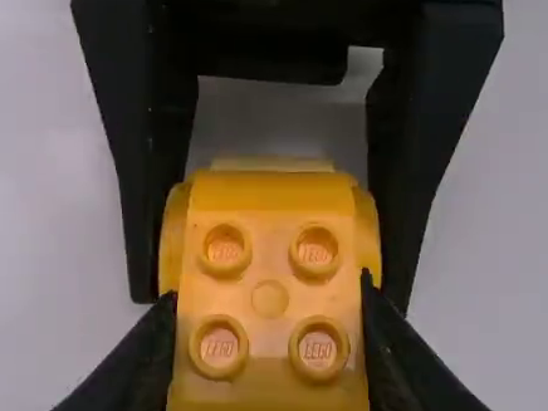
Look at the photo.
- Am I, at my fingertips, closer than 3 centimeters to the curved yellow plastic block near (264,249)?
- Yes
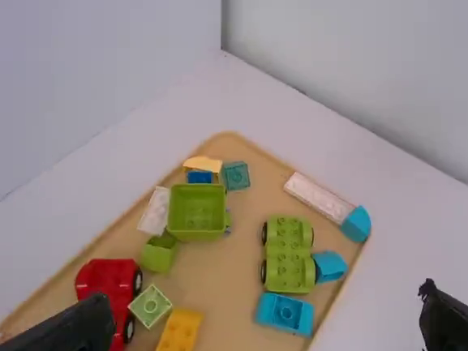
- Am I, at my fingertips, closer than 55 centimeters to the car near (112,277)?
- Yes
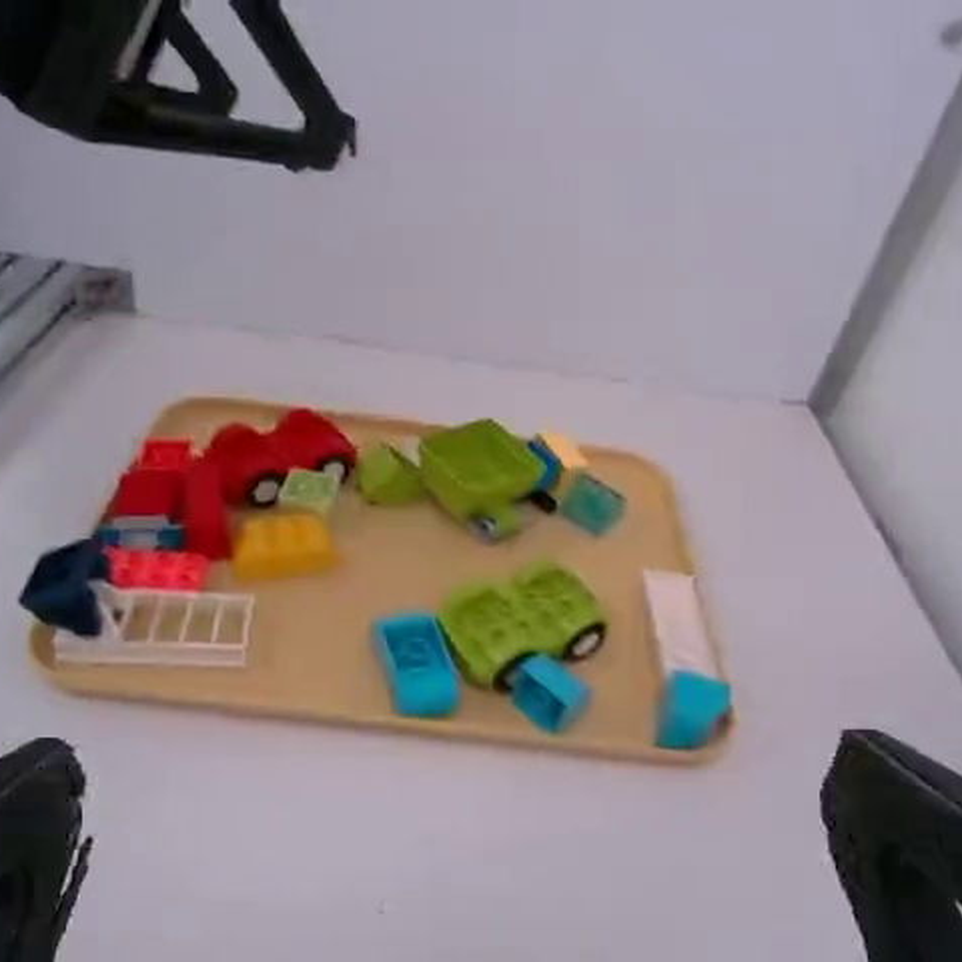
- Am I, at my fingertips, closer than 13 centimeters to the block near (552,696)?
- No
